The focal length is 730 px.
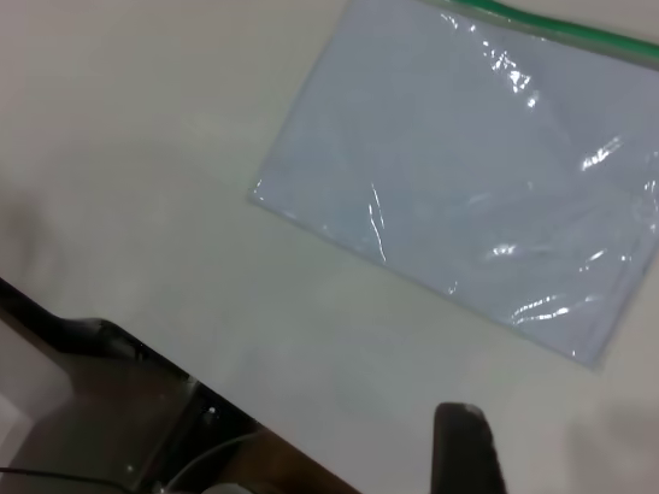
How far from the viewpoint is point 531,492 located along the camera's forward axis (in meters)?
0.514

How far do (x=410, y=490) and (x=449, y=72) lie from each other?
32.9 centimetres

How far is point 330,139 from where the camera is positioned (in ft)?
2.041

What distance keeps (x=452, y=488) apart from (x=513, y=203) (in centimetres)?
48.3

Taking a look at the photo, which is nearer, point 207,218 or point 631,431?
point 631,431

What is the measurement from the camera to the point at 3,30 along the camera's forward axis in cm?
77.4

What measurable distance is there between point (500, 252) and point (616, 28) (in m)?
0.191

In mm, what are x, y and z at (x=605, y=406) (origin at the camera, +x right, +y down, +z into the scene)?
(191, 111, 510)

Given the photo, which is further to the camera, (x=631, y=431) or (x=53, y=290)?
(x=53, y=290)

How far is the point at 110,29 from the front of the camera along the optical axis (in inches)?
28.62

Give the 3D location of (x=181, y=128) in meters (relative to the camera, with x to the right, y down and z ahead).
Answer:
(-0.136, -0.109, 0.676)

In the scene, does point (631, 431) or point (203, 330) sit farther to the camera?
point (203, 330)

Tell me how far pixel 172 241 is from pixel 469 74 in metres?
0.292

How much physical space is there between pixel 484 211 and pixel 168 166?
29.1 centimetres

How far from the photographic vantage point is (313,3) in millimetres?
656

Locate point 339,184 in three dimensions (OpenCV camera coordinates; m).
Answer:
(0.008, -0.052, 0.611)

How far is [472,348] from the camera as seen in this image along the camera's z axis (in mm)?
547

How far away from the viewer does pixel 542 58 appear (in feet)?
1.887

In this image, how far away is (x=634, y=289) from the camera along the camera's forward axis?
1.703ft

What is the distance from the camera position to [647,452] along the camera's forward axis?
1.625ft

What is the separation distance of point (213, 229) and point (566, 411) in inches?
12.75
